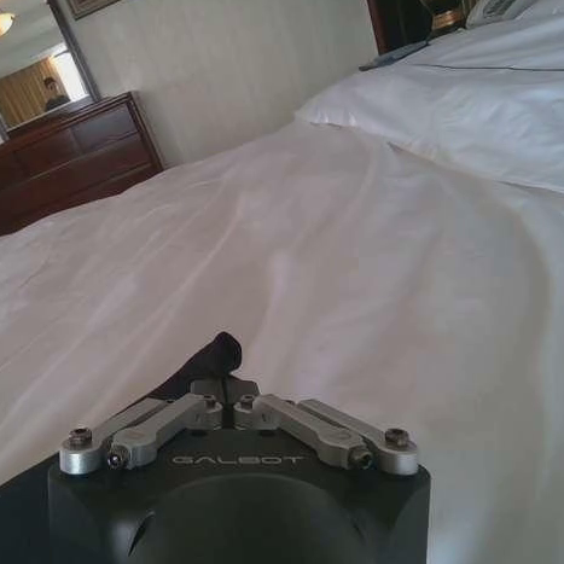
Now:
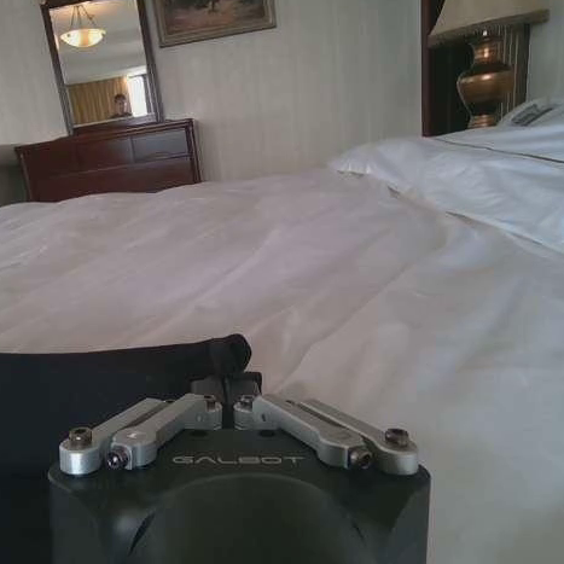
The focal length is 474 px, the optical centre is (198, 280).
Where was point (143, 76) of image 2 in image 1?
[68, 52]
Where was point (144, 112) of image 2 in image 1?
[80, 93]
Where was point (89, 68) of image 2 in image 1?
[9, 57]
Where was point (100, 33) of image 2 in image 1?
[9, 17]
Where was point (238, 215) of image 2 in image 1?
[218, 234]
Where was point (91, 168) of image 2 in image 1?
[38, 172]
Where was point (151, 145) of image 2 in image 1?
[95, 131]
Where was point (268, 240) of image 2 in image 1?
[274, 288]
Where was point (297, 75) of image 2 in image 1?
[231, 14]
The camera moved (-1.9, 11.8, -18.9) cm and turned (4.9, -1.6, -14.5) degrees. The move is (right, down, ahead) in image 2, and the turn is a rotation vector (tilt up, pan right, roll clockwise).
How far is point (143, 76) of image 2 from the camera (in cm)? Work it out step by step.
In image 1: (68, 52)
Lens distortion: small
With the camera's turn undone = (68, 52) rotated by (-4.9, 1.6, 14.5) degrees = (140, 79)
Parallax in x = 140 − 143 = -3 px, too small to triangulate
Depth by eye ≈ 330.3 cm
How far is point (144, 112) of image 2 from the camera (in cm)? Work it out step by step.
In image 1: (80, 93)
Lens distortion: small
With the camera's turn undone = (80, 93) rotated by (-4.9, 1.6, 14.5) degrees = (141, 118)
Parallax in y = 118 − 112 = 6 px, too small to triangulate
Depth by eye ≈ 337.6 cm
